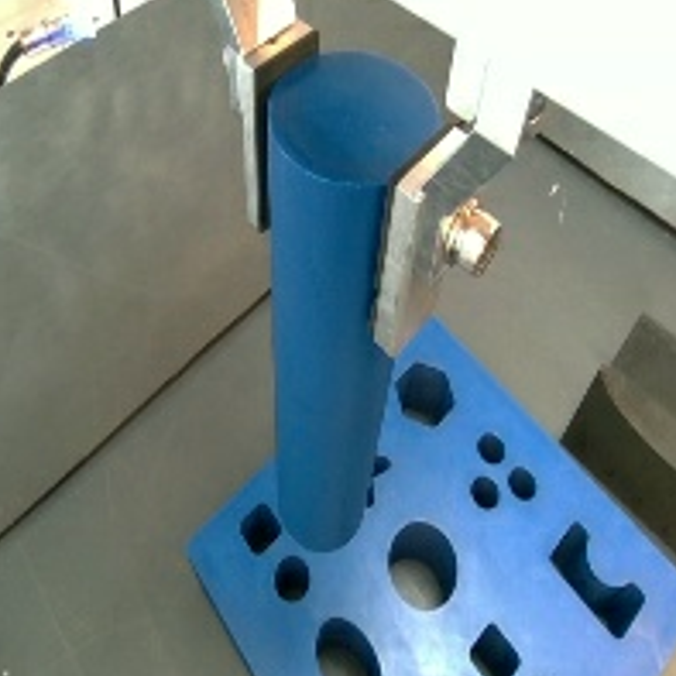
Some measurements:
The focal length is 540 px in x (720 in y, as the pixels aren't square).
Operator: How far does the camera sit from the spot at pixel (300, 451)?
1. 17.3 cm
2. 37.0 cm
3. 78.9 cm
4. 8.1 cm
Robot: 1
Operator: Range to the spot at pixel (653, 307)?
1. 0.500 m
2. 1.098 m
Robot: 1
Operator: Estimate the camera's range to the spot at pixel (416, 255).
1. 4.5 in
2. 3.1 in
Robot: 1
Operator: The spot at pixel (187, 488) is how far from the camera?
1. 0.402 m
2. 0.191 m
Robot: 1
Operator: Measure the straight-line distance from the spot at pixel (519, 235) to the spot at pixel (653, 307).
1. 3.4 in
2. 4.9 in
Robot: 2
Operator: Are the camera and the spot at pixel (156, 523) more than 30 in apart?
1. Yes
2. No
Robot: 2
